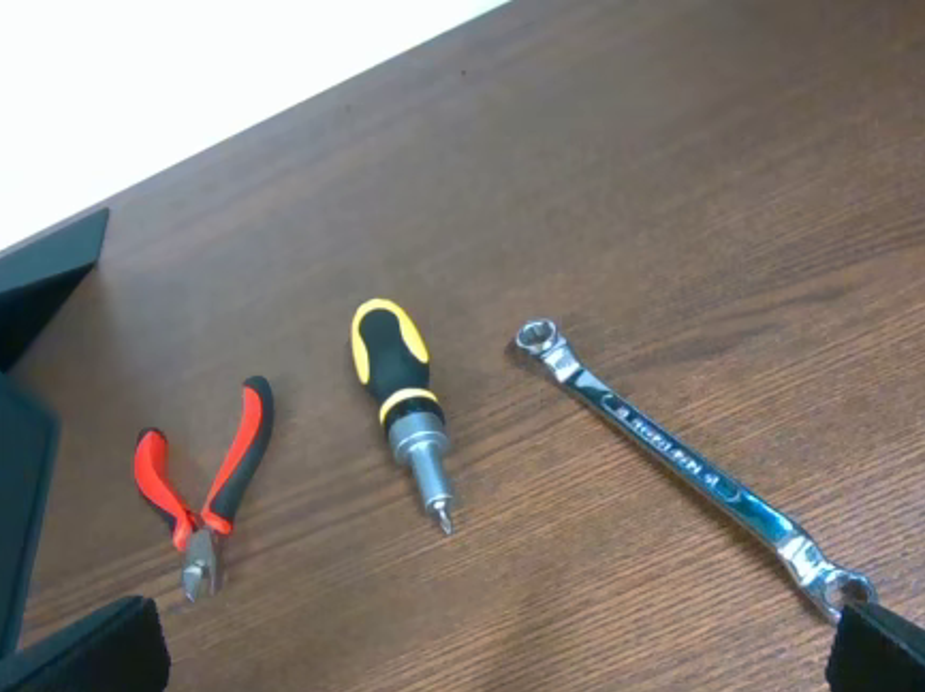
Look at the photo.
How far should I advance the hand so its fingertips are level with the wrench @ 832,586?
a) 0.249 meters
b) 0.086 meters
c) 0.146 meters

b

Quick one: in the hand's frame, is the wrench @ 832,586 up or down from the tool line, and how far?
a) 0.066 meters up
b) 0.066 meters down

b

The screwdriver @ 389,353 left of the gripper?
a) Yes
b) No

a

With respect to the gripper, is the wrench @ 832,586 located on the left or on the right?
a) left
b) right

b

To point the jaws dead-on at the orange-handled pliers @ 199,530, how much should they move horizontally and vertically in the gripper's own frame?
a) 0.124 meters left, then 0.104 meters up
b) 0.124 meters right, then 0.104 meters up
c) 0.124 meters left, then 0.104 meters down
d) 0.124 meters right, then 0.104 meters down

c

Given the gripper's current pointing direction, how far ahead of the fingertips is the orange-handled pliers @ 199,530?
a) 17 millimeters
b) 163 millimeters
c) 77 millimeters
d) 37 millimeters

b

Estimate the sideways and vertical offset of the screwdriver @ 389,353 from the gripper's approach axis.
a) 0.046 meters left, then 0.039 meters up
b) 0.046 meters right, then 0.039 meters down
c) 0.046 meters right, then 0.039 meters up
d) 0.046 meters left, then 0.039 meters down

d

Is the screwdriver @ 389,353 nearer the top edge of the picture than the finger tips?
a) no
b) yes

b

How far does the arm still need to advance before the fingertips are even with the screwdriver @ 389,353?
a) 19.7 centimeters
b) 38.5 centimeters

a

